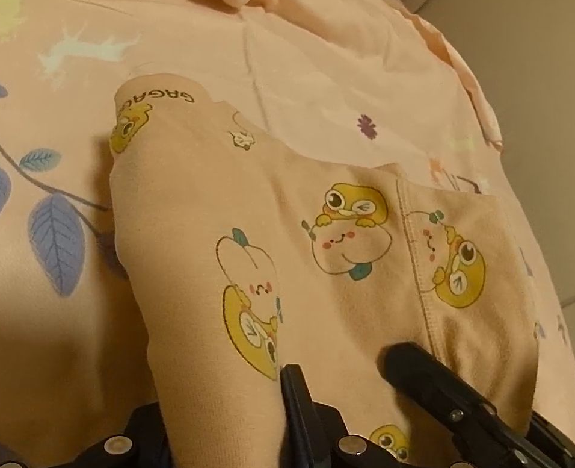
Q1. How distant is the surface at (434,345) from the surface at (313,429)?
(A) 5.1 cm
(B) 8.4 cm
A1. B

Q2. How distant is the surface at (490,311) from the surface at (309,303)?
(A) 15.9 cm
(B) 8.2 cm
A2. B

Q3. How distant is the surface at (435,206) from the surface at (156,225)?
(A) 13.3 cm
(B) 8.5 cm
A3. A

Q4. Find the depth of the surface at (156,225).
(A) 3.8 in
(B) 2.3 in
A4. A

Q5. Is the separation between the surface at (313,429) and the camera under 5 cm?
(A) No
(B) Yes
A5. A

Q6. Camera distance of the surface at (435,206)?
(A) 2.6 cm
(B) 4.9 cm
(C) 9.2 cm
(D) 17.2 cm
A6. D

